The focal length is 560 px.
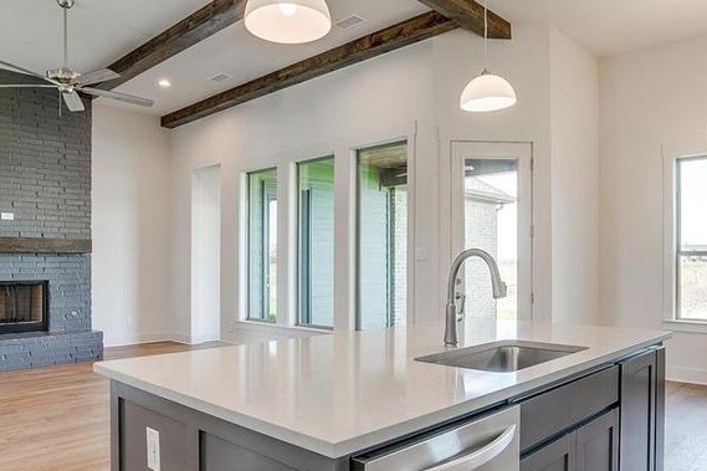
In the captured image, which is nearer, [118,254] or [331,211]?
[331,211]

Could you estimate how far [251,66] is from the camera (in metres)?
6.42

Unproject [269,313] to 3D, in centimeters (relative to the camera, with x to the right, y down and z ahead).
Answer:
(-103, 100, 712)

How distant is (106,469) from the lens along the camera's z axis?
10.8 feet

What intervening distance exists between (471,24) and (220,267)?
15.6ft

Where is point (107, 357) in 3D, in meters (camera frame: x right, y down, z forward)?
(-3.01, 1.54, 7.28)

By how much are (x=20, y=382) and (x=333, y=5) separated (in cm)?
462

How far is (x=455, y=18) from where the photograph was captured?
4.49 metres

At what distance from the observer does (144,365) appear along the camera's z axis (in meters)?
1.80

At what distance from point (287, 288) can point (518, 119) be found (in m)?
3.32

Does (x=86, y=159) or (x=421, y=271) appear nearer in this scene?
(x=421, y=271)

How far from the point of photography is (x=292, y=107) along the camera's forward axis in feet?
21.9

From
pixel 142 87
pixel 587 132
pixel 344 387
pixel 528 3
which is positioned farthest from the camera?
pixel 142 87

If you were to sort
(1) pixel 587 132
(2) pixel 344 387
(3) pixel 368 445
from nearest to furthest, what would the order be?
(3) pixel 368 445
(2) pixel 344 387
(1) pixel 587 132

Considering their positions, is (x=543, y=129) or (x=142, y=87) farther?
(x=142, y=87)

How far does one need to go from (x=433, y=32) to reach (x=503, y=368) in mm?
3442

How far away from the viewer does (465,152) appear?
16.2 ft

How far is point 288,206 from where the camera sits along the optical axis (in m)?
6.70

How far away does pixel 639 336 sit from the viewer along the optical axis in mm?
2338

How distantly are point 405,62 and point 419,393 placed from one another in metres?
4.46

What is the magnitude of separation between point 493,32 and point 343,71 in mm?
1766

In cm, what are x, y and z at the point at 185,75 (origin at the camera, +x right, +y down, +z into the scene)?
(-186, -180, 675)

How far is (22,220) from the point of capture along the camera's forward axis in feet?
22.8
